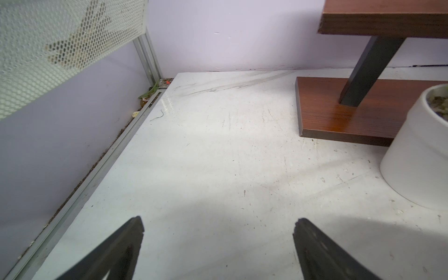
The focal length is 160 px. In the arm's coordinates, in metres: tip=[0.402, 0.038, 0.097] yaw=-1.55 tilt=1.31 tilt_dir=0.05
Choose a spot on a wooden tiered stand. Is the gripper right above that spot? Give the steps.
Wooden tiered stand: pixel (339, 116)
Spot straight below the gripper: (230, 262)
Offset right in the image ≈ 0.178 m
Offset up in the image ≈ 0.163 m
Image right, in the arm's axes = (cos(yaw), sin(yaw)) = (cos(-1.55), sin(-1.55)) = (0.021, -1.000)
Image up, in the arm's axes = (-sin(yaw), cos(yaw)) = (1.000, 0.021)
Move = offset right × image right + offset up × image up = 0.178 × (0.021, -1.000) + 0.163 × (1.000, 0.021) = (0.167, -0.175) m
New position = tip + move = (0.402, 0.038) + (0.167, -0.175) = (0.569, -0.137) m
Distance to move = √(0.167² + (-0.175)²) = 0.242 m
Lined up (within 0.02 m)? 0.242 ≥ 0.02, so no
